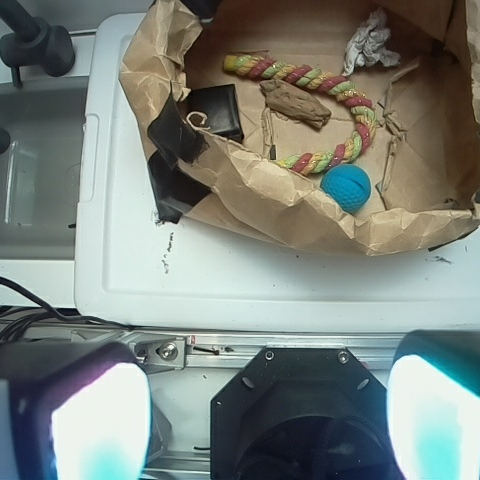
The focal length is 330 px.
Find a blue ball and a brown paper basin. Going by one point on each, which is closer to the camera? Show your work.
Blue ball: at (346, 187), depth ≈ 26.0 cm
Brown paper basin: at (252, 190), depth ≈ 17.4 cm
Depths: 17.4 < 26.0
Closer to the camera: brown paper basin
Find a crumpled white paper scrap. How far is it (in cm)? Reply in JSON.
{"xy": [369, 42], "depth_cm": 26.7}
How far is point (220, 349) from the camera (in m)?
0.279
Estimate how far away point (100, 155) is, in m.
0.294
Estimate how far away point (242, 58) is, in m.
0.283
